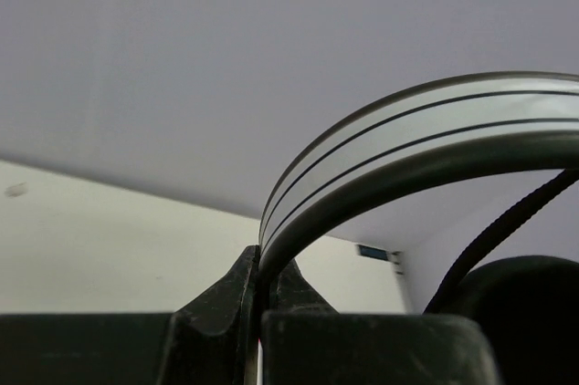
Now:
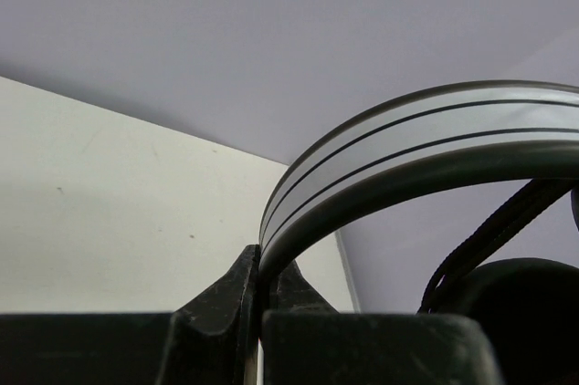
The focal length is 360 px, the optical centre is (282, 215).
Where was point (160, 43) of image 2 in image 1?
[239, 149]
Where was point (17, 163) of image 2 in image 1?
[130, 253]
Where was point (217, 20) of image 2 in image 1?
[285, 128]
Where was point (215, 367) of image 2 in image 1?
on the gripper
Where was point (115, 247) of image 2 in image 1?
hidden
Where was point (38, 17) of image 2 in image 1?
[150, 142]
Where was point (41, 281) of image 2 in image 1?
hidden
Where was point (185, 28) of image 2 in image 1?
[259, 137]
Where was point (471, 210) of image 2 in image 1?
hidden
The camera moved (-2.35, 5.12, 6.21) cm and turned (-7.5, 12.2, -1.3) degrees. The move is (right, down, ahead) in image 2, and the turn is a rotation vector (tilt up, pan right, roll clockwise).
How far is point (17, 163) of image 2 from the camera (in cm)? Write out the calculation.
Match in image 1: (130, 253)
Lens distortion: small
With the camera's turn undone = (130, 253) rotated by (7.5, -12.2, 1.3) degrees = (30, 203)
Parallax in y = 203 - 163 = 40 px
Pixels from centre = 203 - 215 = -12 px
Depth = (focal length * move down - pixels from centre * move ahead) / parallax = (360 * 5.12 - (-12) * 6.21) / 40 = (1843.2 - (-74.52)) / 40 = 1917.72 / 40 = 47.9 cm
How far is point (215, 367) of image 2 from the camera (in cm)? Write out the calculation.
Match in image 1: it moves with the camera, so can't triangulate
Depth by eye: about 5.2 cm
